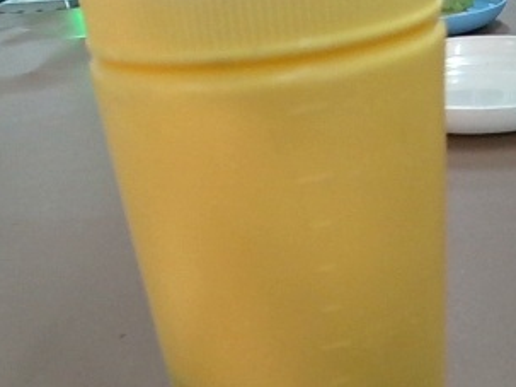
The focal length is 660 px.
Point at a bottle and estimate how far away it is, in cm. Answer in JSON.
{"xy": [268, 72], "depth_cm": 9.2}
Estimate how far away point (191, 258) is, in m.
0.11
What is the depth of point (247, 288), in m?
0.11
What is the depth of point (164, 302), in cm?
12.2
